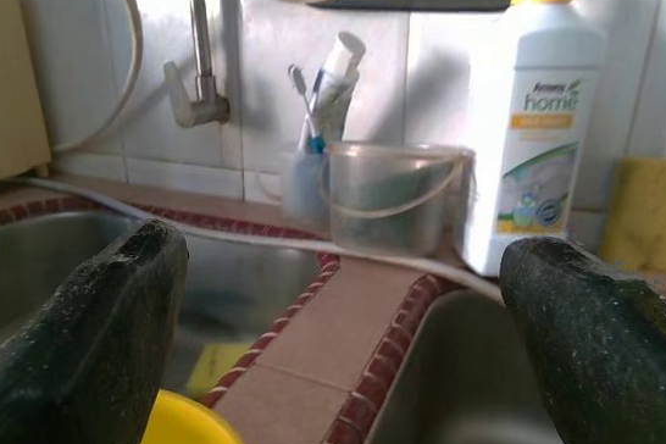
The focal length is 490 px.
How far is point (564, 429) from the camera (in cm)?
7.8
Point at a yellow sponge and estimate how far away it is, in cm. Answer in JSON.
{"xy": [648, 237], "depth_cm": 39.8}
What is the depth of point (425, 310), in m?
0.372
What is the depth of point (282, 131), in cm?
55.5
